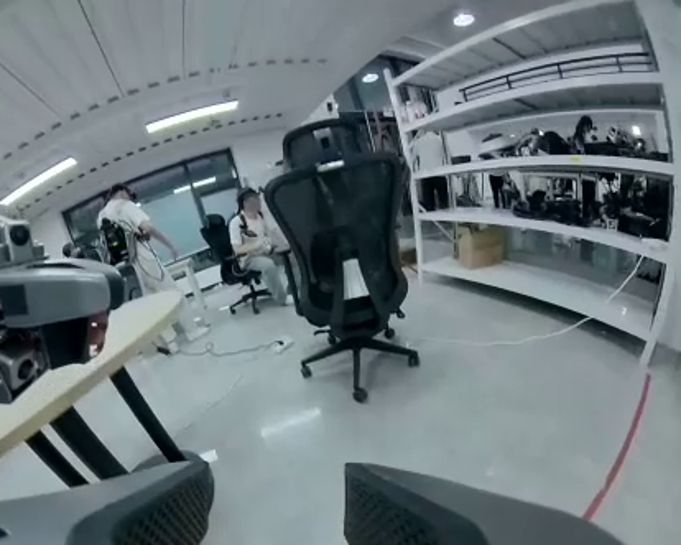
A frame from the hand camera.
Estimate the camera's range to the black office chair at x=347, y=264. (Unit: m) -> Approximately 1.068 m
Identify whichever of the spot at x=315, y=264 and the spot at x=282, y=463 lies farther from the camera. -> The spot at x=315, y=264
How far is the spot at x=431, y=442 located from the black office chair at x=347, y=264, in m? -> Approximately 0.803 m
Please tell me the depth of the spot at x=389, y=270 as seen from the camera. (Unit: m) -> Approximately 1.167 m
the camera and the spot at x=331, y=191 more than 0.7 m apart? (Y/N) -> Y
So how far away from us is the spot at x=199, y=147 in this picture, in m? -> Approximately 4.378 m
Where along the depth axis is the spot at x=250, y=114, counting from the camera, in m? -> Approximately 4.342 m
